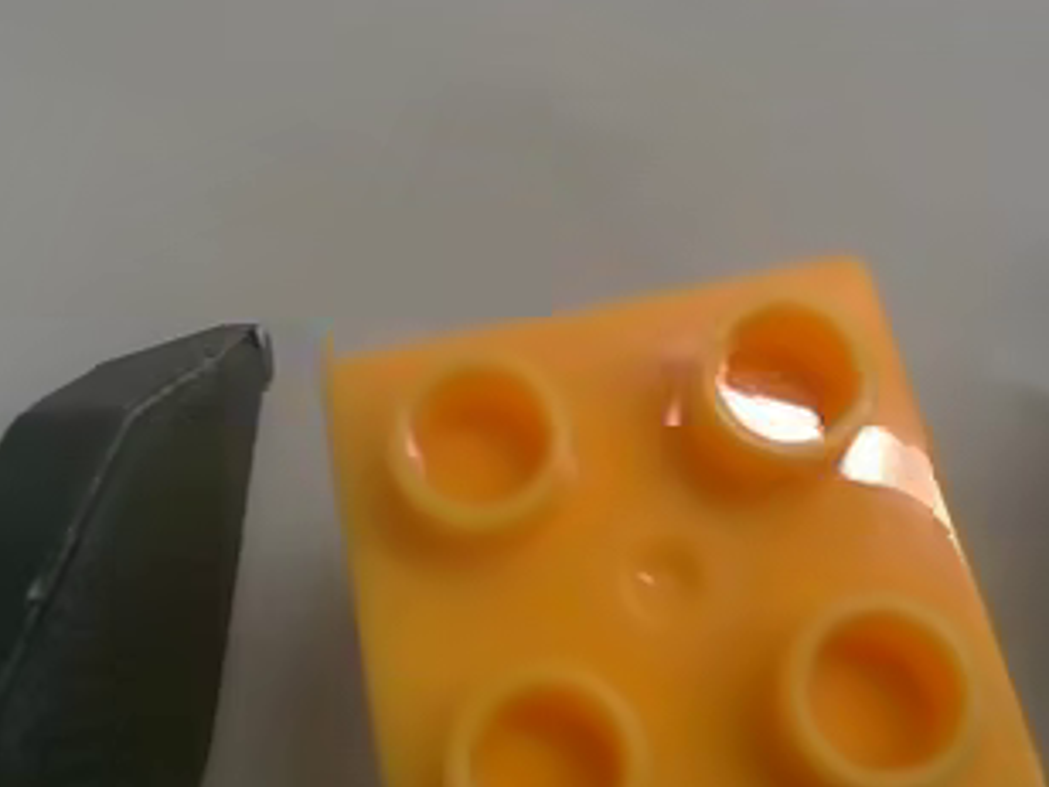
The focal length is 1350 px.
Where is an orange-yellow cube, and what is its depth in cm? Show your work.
Position in the image: (682, 662)
Opposite edges: (366, 674), (960, 552)
Size in pixels = √((960 − 366)² + (674 − 552)²) = 606 px
Actual size ≈ 3.6 cm
Distance = focal length × actual size ÷ size in pixels = 1350 × 3.6 ÷ 606 = 8.0 cm
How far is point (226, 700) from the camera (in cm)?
9.1
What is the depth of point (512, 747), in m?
0.07
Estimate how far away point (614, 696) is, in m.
0.07
